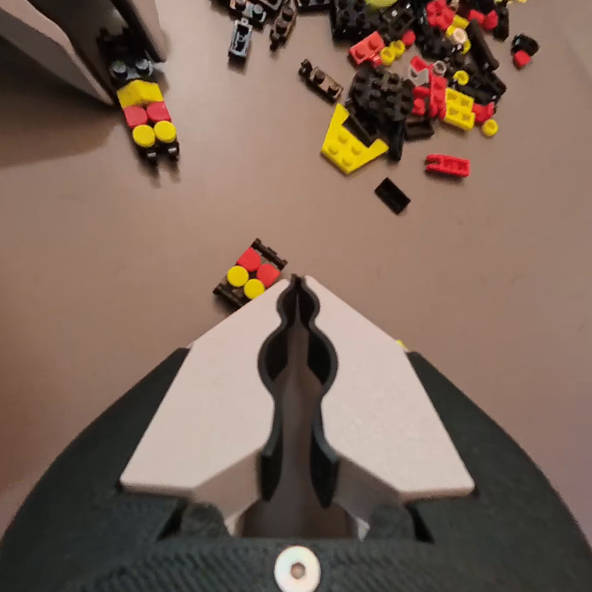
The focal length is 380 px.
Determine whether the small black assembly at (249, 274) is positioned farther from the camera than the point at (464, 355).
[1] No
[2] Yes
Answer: [1]
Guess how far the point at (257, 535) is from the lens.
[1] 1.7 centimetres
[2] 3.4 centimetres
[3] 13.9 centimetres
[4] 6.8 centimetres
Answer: [3]
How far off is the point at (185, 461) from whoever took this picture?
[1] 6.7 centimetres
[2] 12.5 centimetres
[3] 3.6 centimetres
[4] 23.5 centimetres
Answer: [1]
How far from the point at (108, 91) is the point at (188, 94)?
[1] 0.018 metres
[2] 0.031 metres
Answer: [2]
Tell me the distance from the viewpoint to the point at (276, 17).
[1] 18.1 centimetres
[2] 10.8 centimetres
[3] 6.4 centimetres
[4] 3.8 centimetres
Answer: [1]
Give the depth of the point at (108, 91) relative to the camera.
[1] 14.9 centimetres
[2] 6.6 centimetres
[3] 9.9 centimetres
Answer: [1]
